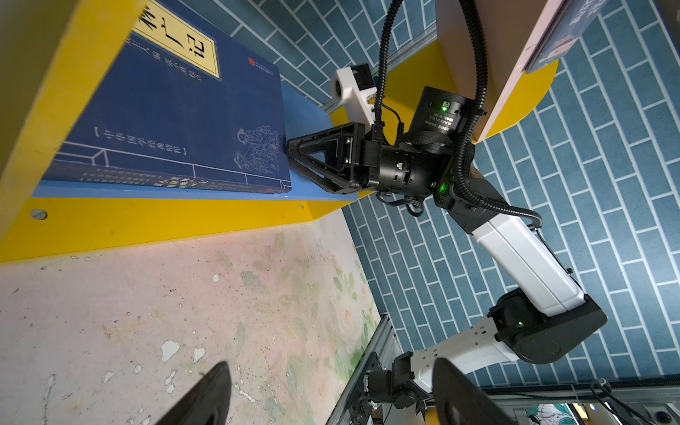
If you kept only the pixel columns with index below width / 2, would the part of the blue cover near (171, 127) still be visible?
Yes
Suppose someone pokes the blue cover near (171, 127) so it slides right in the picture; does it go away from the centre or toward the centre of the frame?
Toward the centre
